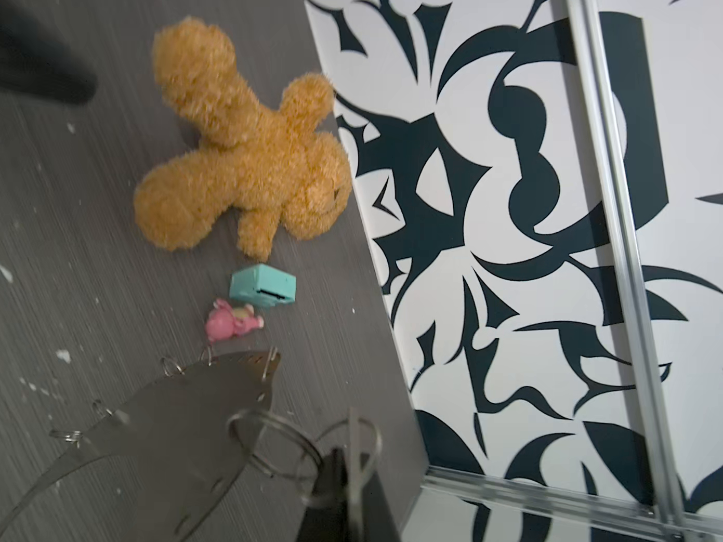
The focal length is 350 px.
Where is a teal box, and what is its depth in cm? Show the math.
Position in the image: (264, 285)
Endpoints: (231, 280), (295, 291)
Size in pixels = sqrt((295 - 231)^2 + (291 - 280)^2) = 65 px
Physical size ≈ 7.8 cm
Distance from the camera = focal length * physical size / size in pixels = 350 * 7.8 / 65 = 42.0 cm
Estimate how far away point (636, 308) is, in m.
0.512
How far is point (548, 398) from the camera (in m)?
0.649
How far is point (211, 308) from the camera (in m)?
0.413
